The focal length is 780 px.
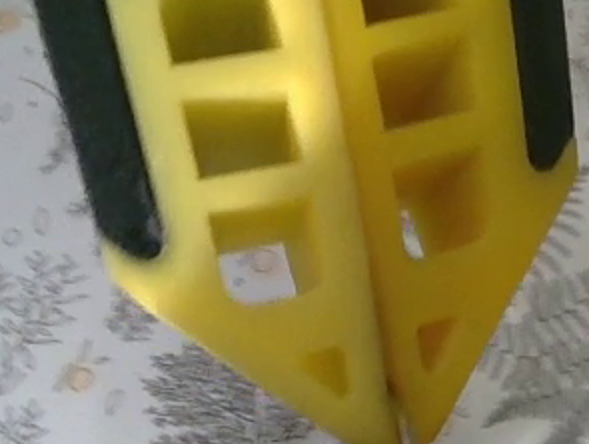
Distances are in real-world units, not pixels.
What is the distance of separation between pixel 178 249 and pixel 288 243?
19 mm

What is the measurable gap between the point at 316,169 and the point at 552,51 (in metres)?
0.029

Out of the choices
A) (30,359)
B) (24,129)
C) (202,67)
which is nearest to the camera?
(202,67)

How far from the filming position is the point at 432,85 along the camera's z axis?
86 mm

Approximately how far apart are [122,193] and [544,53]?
46mm

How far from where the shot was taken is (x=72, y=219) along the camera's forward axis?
0.958ft

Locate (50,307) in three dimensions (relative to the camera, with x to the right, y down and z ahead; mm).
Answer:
(-82, 29, 273)

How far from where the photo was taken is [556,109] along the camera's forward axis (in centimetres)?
8.2

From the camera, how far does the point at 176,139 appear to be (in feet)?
0.245

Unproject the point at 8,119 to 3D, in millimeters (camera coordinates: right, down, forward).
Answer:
(-112, -41, 318)

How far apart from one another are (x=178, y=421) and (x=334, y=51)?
195 millimetres

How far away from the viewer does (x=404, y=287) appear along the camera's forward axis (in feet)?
0.270

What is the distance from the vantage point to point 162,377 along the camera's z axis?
10.16 inches

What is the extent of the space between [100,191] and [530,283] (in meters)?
0.221

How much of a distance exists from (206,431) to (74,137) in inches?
7.42

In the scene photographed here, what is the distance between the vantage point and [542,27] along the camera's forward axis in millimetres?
80

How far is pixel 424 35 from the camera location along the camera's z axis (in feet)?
0.256

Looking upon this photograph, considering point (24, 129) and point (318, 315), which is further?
point (24, 129)

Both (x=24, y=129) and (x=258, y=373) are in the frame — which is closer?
(x=258, y=373)

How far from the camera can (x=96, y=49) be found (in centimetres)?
7.3

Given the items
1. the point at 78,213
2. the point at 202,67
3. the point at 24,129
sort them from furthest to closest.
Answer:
1. the point at 24,129
2. the point at 78,213
3. the point at 202,67

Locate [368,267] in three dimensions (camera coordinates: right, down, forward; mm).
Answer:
(8, 5, 81)

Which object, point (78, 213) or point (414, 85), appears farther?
point (78, 213)
